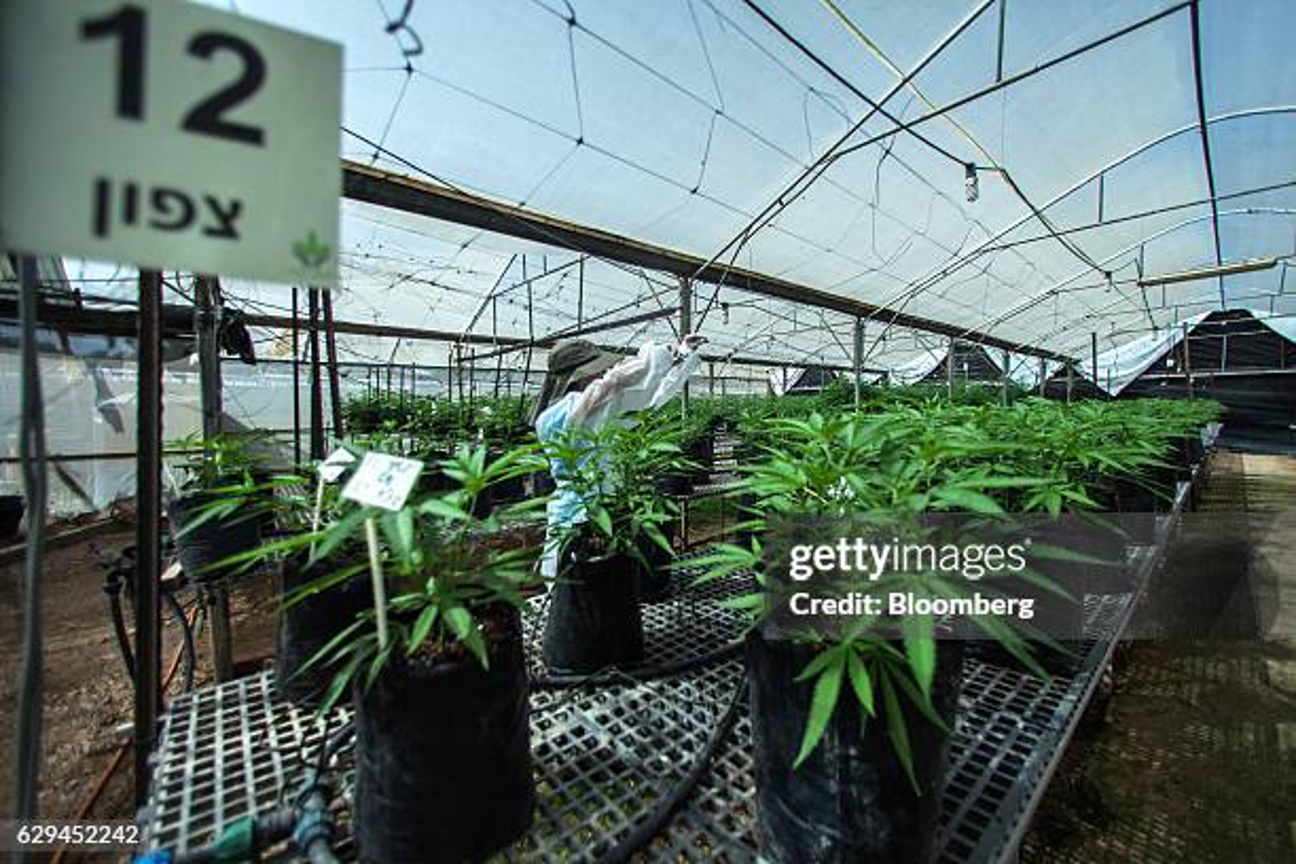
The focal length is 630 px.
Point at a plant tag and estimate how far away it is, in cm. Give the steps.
Position in the image: (382, 481)
Endpoints: (342, 494), (422, 469)
Apparent size = √((422 − 342)² + (494 − 469)²) = 84 px
Actual size ≈ 11.6 cm
Distance from the camera = focal length × actual size ÷ apparent size = 630 × 11.6 ÷ 84 = 87.0 cm
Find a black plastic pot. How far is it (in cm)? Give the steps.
Position in the image: (312, 630)
Endpoints: (291, 699), (322, 572)
Apparent size = √((322 − 291)² + (699 − 572)²) = 131 px
Actual size ≈ 26.8 cm
Distance from the camera = focal length × actual size ÷ apparent size = 630 × 26.8 ÷ 131 = 128.9 cm
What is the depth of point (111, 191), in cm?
58.0
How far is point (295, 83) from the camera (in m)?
0.65
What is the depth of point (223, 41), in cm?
62.0
